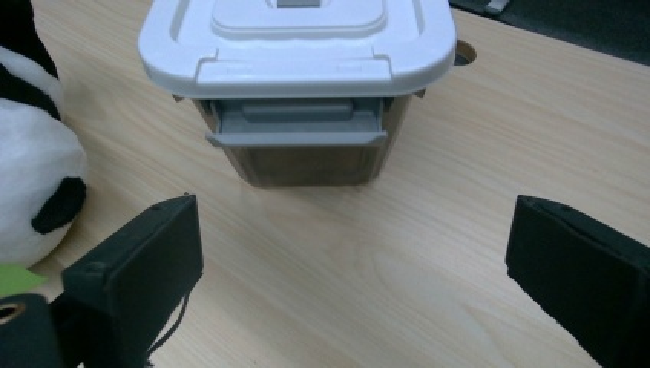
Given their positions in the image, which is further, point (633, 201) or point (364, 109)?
point (633, 201)

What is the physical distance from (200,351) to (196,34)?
0.20 metres

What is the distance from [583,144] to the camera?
0.986 feet

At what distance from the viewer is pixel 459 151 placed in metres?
0.30

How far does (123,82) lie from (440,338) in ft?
1.26

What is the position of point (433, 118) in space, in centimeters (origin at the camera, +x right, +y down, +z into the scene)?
(10.4, -6.2, 32.0)

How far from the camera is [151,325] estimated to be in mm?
67

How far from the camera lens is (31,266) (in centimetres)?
24.7

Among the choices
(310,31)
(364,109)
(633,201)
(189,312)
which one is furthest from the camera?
(633,201)

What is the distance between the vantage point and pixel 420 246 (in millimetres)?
251

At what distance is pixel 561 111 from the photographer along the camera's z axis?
32.3 cm

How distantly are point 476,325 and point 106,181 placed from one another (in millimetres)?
313

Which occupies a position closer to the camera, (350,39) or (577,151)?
(350,39)

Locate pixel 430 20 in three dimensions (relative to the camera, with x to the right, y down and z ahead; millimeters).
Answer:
(56, -87, 177)

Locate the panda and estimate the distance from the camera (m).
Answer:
(31,167), 0.212 m

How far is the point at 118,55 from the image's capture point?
14.89 inches

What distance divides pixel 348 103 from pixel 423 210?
120 millimetres

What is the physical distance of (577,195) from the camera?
0.892 feet
